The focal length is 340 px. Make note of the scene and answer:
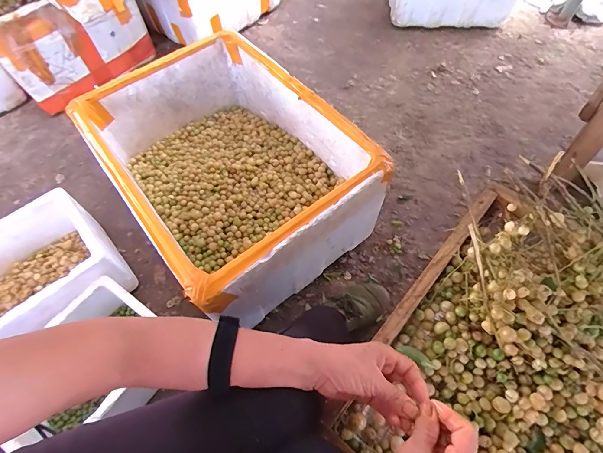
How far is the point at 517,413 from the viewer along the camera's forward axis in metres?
0.402

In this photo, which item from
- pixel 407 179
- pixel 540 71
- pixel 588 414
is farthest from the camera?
pixel 540 71

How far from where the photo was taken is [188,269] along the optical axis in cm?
53.7

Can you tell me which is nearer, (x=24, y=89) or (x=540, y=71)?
(x=24, y=89)

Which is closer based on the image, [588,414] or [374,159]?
[588,414]

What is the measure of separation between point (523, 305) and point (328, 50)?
111.4 cm

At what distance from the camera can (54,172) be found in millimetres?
968

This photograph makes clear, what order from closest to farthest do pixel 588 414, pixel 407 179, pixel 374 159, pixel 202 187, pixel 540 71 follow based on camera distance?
pixel 588 414
pixel 374 159
pixel 202 187
pixel 407 179
pixel 540 71

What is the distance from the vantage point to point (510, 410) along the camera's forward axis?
0.404 m

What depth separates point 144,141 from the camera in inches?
34.85

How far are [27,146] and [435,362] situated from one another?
1227mm

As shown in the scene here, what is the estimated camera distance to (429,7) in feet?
3.873

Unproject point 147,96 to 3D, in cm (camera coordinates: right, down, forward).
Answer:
(-36.6, -30.6, 80.7)

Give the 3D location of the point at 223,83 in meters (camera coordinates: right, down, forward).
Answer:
(-0.209, -0.385, 0.916)

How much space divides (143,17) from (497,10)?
1182 mm

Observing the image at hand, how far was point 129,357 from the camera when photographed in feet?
0.975

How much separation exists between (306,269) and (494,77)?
0.962 metres

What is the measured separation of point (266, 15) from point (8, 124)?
3.048 ft

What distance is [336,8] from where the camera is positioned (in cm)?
134.0

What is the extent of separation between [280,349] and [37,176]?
0.977 meters

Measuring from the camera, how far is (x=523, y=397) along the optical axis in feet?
1.328

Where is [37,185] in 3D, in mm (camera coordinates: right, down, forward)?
(-733, -115, 947)
